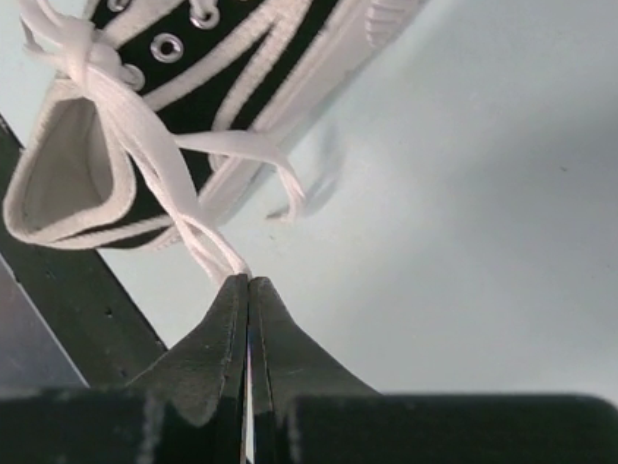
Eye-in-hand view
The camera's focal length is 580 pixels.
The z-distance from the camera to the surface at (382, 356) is 25.5 centimetres.
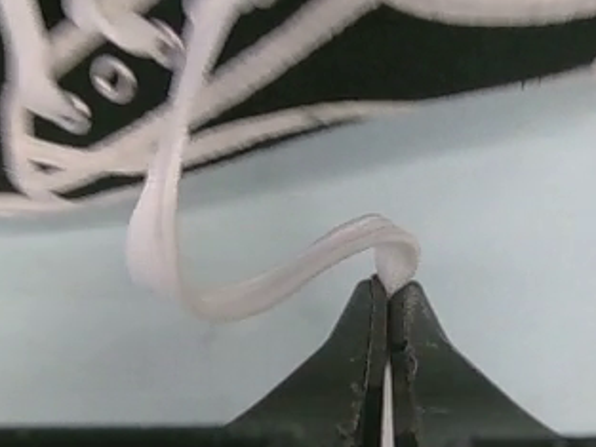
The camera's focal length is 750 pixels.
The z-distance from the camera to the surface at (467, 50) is 13.2 centimetres.
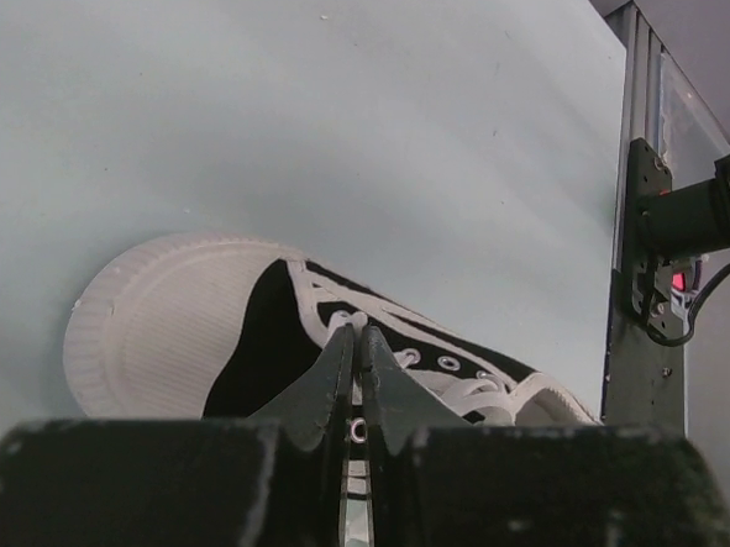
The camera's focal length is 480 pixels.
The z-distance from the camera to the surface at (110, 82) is 20.2 centimetres.
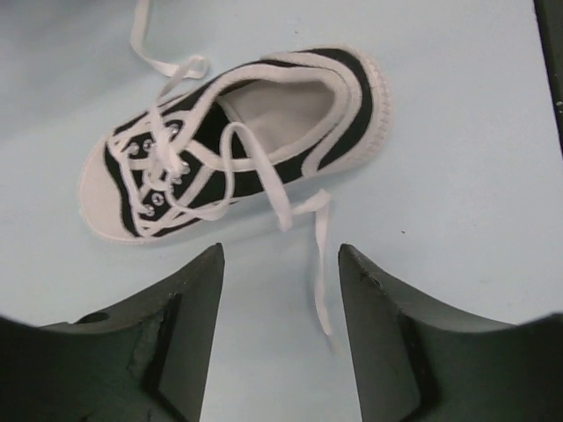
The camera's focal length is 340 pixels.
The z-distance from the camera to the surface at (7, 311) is 37.5 centimetres.
